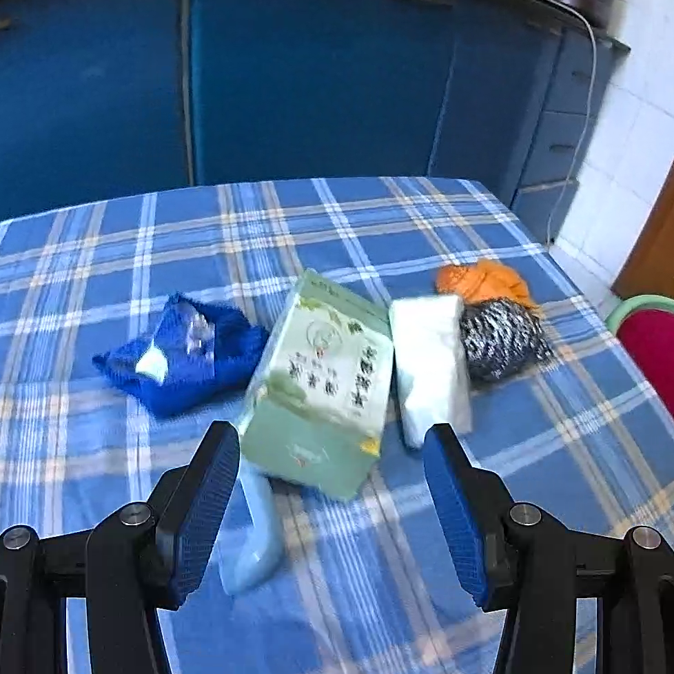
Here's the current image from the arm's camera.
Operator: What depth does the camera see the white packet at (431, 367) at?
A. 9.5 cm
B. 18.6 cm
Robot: B
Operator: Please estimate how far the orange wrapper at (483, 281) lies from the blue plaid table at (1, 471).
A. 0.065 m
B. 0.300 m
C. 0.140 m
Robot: B
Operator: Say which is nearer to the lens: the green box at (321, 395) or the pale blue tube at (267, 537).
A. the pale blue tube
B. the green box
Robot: A
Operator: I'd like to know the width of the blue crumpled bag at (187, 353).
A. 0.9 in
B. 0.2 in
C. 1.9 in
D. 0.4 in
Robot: C
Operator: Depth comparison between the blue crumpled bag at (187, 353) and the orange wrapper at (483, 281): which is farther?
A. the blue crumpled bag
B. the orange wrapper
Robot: B
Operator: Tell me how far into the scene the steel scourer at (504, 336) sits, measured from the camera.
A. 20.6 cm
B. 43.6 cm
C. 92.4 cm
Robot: A
